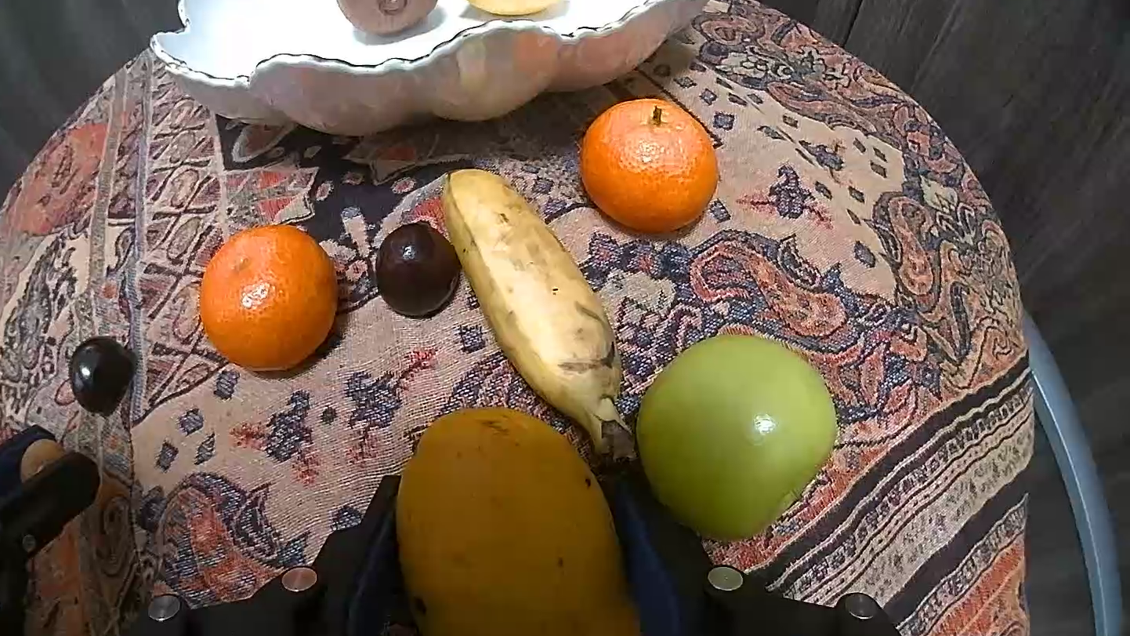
Operator: Suppose you tipped the photo onto its side so its top edge faced right. Which of the green apple at [737, 434] or the yellow mango at [516, 560] would sit nearer the left edge?
Robot: the yellow mango
Operator: With y measured upward from the image's bottom edge, which of the green apple at [737, 434] or the banana at [535, 297] comes first when sorting by y ascending?
Robot: the green apple
Operator: With 12 o'clock as straight ahead, which is closer to the direction of the green apple at [737, 434] for a viewer at the camera looking where it looks: 9 o'clock or 3 o'clock?
Robot: 3 o'clock
Operator: After rotating the image 360 degrees, is the yellow mango at [516, 560] on the right or left of the green apple at [737, 434]?
Robot: left
